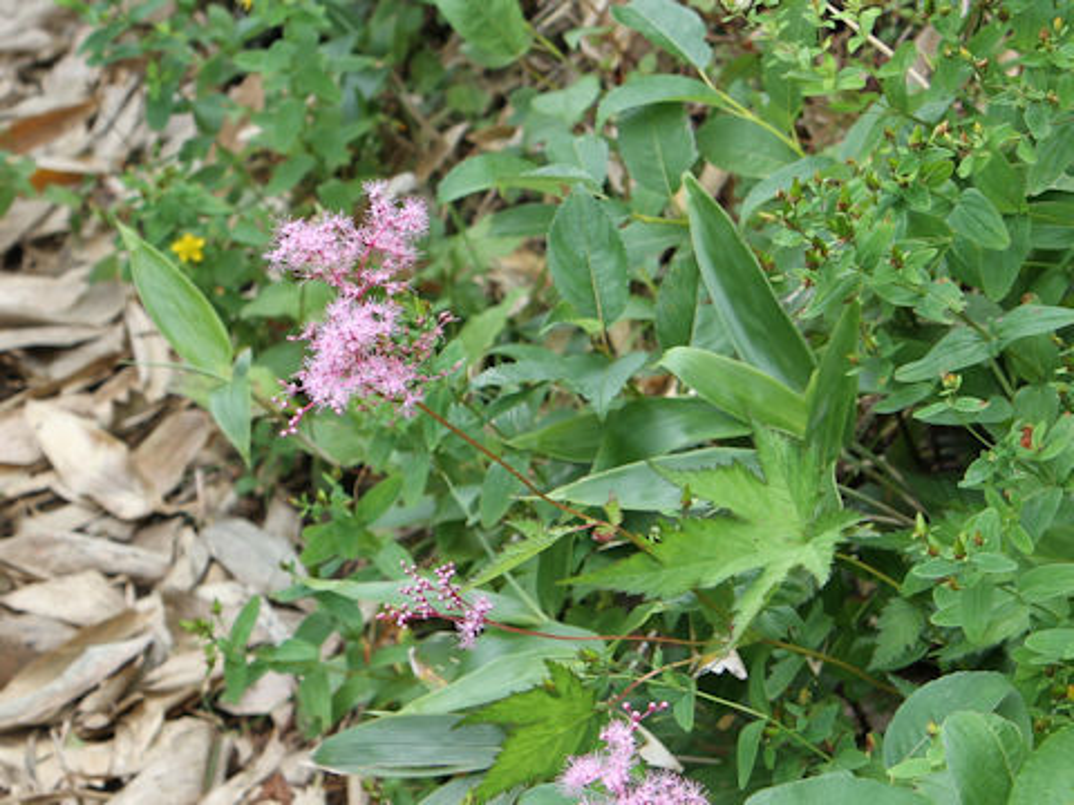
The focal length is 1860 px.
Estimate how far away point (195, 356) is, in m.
0.945
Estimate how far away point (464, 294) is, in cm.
120.3
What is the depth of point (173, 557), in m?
1.239
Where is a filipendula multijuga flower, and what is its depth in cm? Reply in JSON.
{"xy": [359, 307], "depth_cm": 78.1}
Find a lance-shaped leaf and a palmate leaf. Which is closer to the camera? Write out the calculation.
Lance-shaped leaf: pixel (743, 294), depth ≈ 86.4 cm
Palmate leaf: pixel (741, 531), depth ≈ 73.5 cm
Depths: 73.5 < 86.4
Answer: palmate leaf
